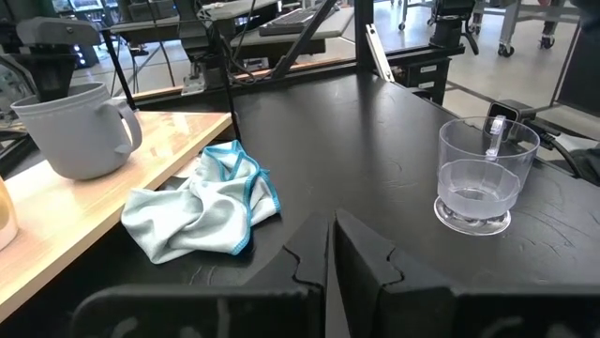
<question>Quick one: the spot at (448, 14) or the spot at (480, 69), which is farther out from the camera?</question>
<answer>spot at (480, 69)</answer>
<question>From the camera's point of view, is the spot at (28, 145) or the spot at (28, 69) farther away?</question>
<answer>spot at (28, 145)</answer>
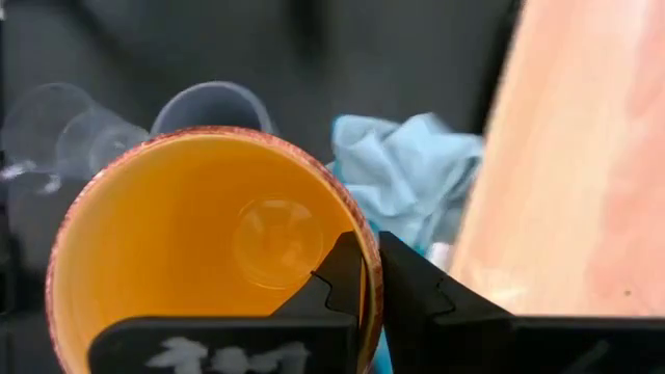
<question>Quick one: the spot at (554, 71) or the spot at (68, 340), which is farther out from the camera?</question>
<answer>spot at (554, 71)</answer>
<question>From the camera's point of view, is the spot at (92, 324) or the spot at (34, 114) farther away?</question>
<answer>spot at (34, 114)</answer>
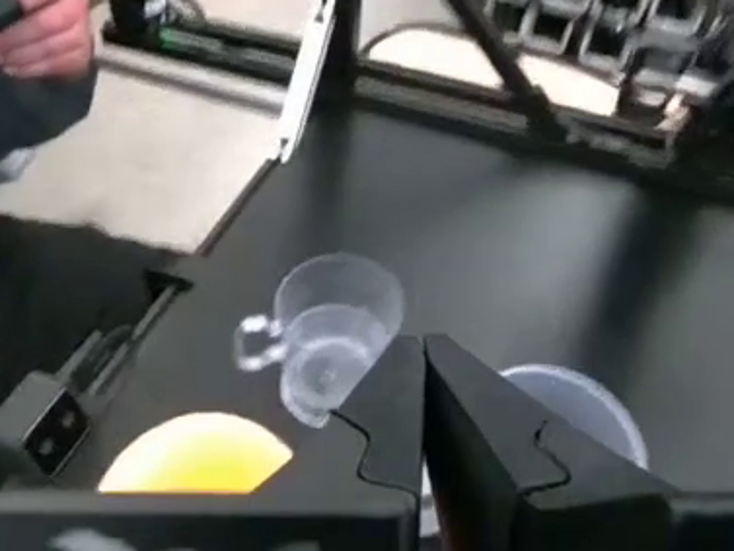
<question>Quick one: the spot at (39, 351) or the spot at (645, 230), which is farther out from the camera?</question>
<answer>spot at (39, 351)</answer>
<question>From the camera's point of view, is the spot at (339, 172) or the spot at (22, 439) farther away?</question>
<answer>spot at (339, 172)</answer>
